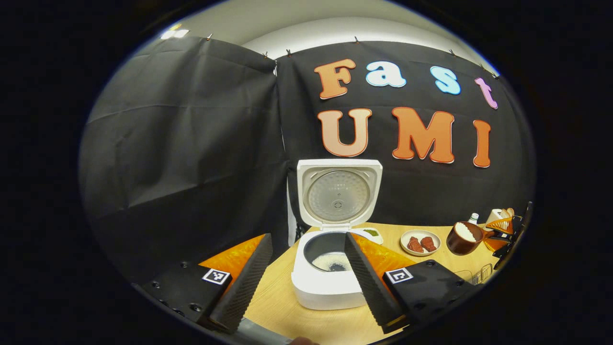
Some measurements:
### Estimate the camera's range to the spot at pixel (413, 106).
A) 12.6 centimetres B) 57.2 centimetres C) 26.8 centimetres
B)

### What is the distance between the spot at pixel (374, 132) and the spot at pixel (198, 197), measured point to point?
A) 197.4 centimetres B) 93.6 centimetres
B)

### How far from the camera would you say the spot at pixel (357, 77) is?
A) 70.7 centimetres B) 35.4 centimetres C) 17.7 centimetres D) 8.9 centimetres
A)

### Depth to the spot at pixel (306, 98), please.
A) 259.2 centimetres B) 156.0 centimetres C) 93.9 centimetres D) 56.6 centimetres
C)

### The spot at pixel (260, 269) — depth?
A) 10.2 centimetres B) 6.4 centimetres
A)

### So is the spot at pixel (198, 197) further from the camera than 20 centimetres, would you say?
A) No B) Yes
B)

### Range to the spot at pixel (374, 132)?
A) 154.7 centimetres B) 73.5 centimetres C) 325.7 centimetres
B)

